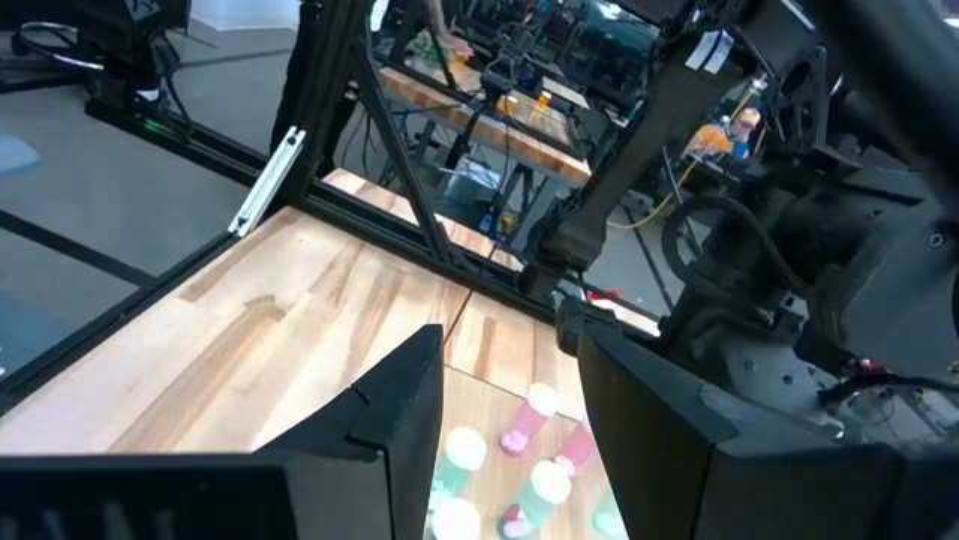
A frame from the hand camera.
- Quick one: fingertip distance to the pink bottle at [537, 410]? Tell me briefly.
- Measured at the fingertips, my distance to the pink bottle at [537, 410] is 283 millimeters.
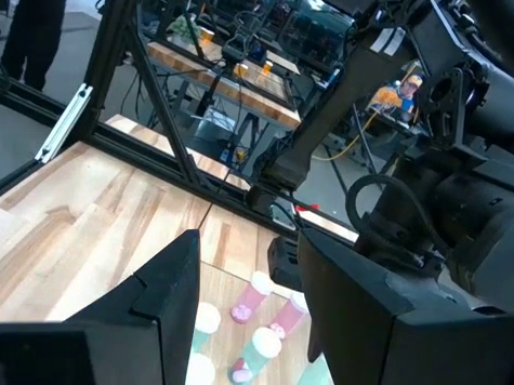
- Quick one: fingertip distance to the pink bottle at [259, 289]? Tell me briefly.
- Measured at the fingertips, my distance to the pink bottle at [259, 289] is 281 millimeters.
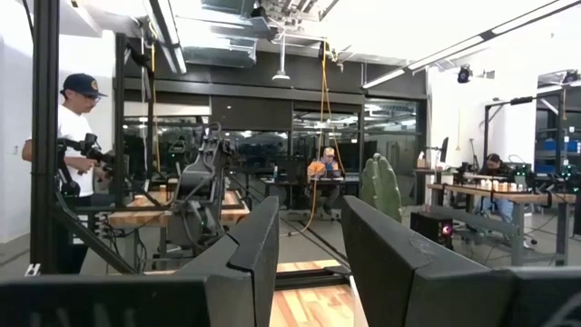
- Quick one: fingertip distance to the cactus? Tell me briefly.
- Measured at the fingertips, my distance to the cactus is 394 millimeters.
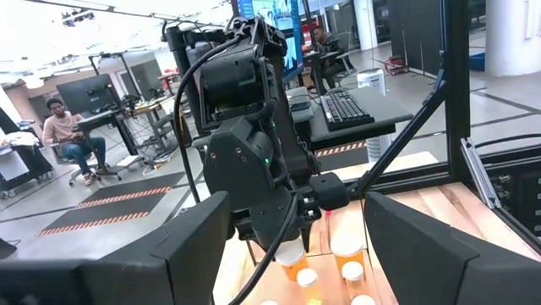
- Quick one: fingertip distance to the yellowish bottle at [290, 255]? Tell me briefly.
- Measured at the fingertips, my distance to the yellowish bottle at [290, 255] is 304 millimeters.
